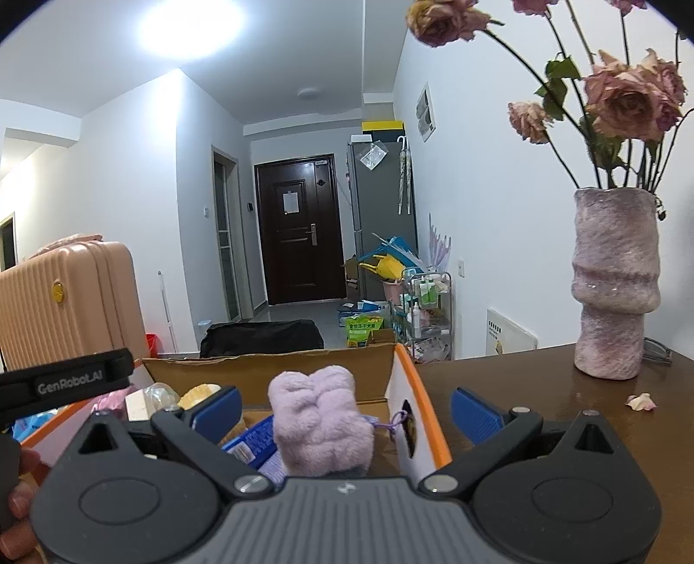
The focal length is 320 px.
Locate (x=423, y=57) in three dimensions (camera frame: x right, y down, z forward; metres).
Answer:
(0.499, -1.669, 1.587)

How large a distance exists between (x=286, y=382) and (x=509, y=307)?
43.76 inches

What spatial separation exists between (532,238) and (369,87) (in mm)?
3017

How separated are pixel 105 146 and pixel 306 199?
2.84 metres

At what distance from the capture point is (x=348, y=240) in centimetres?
450.2

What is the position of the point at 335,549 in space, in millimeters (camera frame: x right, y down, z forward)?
(-2, 39, 43)

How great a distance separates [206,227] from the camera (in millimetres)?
2904

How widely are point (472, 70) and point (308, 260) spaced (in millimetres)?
3773

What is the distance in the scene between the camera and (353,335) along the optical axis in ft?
8.27

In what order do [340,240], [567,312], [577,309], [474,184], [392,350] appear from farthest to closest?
[340,240], [474,184], [567,312], [577,309], [392,350]

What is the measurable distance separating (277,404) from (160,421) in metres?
0.10

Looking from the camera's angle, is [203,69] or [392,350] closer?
[392,350]

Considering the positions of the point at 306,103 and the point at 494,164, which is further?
the point at 306,103

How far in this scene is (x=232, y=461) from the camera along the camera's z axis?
0.07 m

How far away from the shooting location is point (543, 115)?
0.31 metres

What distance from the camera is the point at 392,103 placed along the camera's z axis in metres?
3.04

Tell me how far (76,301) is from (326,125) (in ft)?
15.00

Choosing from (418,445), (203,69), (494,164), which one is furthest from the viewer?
(203,69)

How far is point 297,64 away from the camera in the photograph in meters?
2.46

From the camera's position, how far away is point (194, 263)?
263.9 centimetres

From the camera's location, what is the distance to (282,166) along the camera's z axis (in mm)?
4273

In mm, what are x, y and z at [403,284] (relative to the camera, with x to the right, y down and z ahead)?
(372, -185, 2140)

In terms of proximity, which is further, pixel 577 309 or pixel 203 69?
pixel 203 69
